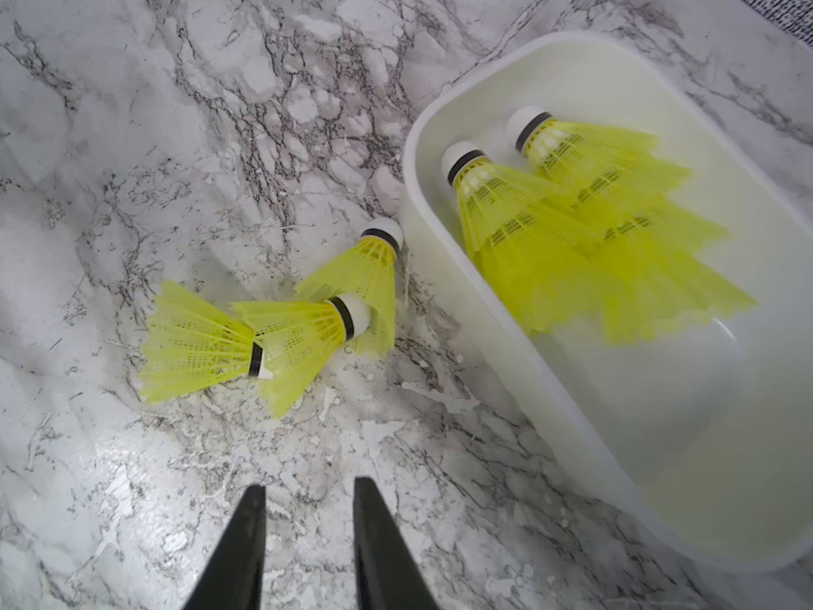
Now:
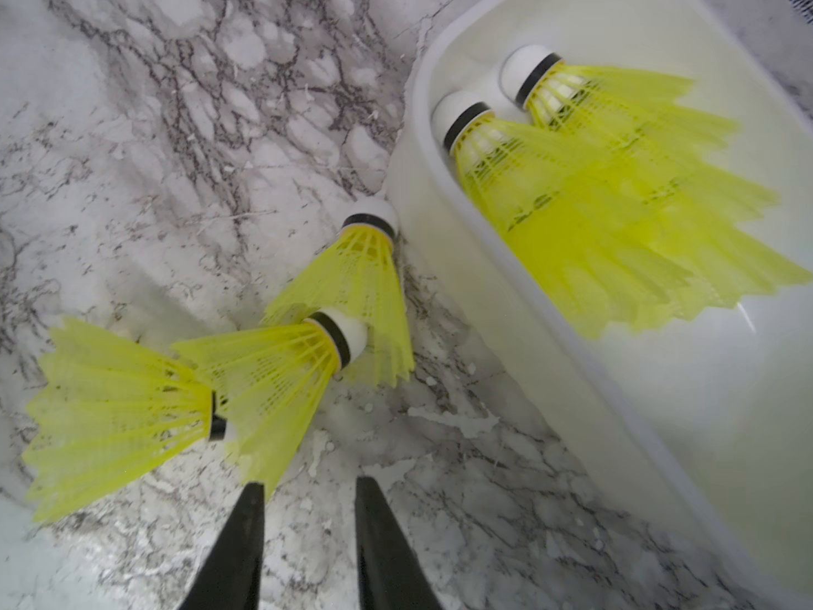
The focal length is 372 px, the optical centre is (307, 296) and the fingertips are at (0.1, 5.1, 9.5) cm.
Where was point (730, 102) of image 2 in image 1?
[688, 153]
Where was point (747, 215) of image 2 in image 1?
[693, 246]
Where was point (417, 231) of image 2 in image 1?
[417, 247]
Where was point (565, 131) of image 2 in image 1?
[548, 174]
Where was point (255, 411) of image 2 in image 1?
[285, 366]
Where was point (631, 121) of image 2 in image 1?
[600, 168]
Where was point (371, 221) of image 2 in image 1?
[380, 235]
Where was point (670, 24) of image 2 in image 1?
[637, 91]
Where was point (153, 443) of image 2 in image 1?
[211, 376]
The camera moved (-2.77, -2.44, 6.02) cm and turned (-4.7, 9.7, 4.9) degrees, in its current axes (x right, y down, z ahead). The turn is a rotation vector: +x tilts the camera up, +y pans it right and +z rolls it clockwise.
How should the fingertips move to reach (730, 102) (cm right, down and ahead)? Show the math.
Same point in image 1: (688, 153)
Lens distortion: small
With the camera's turn undone = (688, 153) rotated by (4.7, -9.7, -4.9) degrees = (575, 113)
Parallax in x = 575 − 730 = -155 px
Pixels from centre = 575 − 307 = 268 px
Depth = (focal length × move right − pixels from centre × move ahead) / parallax = (372 × (-2.77) − 268 × 6.02) / (-155) = (-1030.44 − 1613.36) / (-155) = -2643.8 / (-155) = 17.1 cm
Right of the camera ≈ 19.5 cm
Down from the camera ≈ -8.3 cm
Offset = (right, down, depth) − fingertips = (19.5, -8.3, 17.1) − (0.1, 5.1, 9.5) = (19.4, -13.4, 7.6) cm
If I closed now, would that point be between the fingertips? no
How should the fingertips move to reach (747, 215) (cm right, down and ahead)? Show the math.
Same point in image 1: (693, 246)
Lens distortion: small
With the camera's turn undone = (693, 246) rotated by (4.7, -9.7, -4.9) degrees = (580, 197)
Parallax in x = 580 − 747 = -167 px
Pixels from centre = 580 − 307 = 273 px
Depth = (focal length × move right − pixels from centre × move ahead) / parallax = (372 × (-2.77) − 273 × 6.02) / (-167) = (-1030.44 − 1643.46) / (-167) = -2673.9 / (-167) = 16.0 cm
Right of the camera ≈ 19.0 cm
Down from the camera ≈ -3.2 cm
Offset = (right, down, depth) − fingertips = (19.0, -3.2, 16.0) − (0.1, 5.1, 9.5) = (18.9, -8.3, 6.5) cm
If I closed now, would that point be between the fingertips? no
